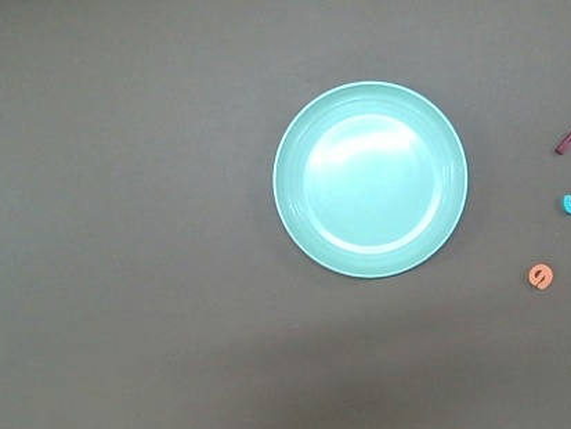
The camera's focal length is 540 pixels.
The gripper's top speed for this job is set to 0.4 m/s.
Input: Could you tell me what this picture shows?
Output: A shiny turquoise plate sits on a plain grey-brown surface, with three small colourful objects near the right edge, two of them partly cut off.
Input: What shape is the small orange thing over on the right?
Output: It is curled like a lowercase letter e.
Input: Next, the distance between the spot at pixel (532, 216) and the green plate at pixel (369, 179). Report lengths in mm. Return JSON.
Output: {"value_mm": 180}
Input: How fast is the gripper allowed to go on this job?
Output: 0.4 m/s
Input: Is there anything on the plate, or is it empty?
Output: It's empty.
